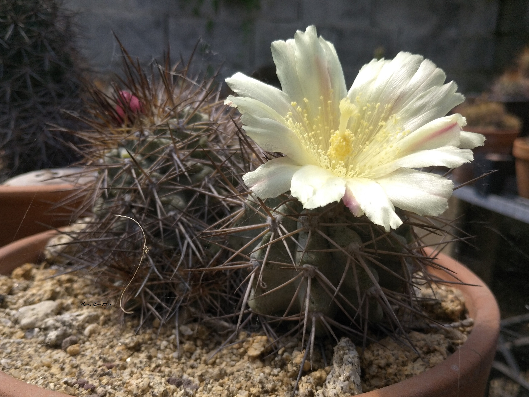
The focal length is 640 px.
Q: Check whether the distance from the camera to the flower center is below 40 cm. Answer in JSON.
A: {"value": true}
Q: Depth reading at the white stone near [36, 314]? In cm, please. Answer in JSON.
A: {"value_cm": 18.6}
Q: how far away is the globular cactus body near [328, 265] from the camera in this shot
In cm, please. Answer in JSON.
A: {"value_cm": 15.7}
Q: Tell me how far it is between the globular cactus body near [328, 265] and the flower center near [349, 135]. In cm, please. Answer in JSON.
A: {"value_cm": 3.3}
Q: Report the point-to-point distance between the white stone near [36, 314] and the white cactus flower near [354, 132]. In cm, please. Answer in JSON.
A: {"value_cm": 10.5}
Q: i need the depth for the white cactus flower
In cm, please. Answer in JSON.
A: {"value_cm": 16.6}
